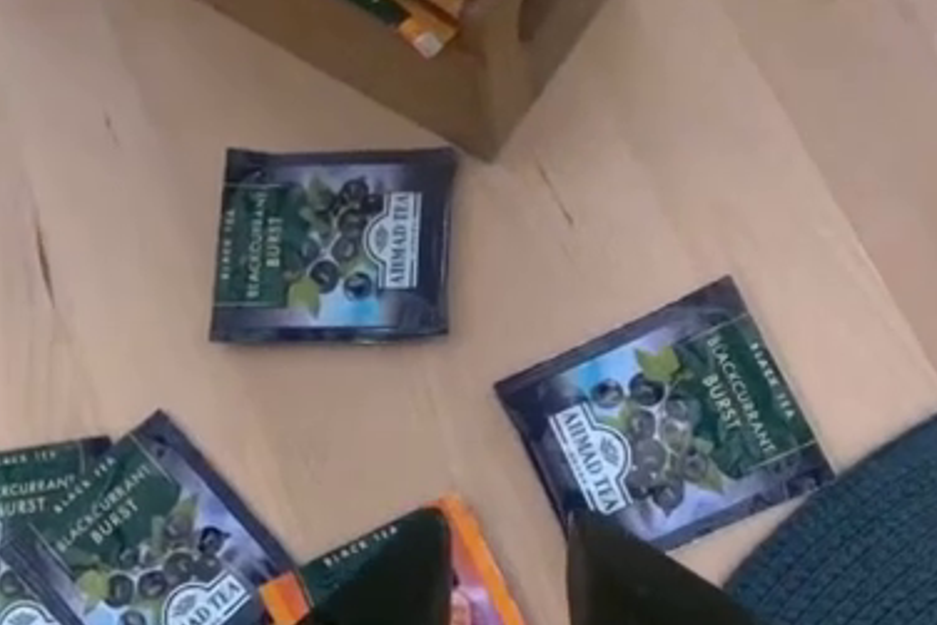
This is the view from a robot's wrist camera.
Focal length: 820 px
The breadth of the dark sachet @ (335, 217) is about 7 cm.
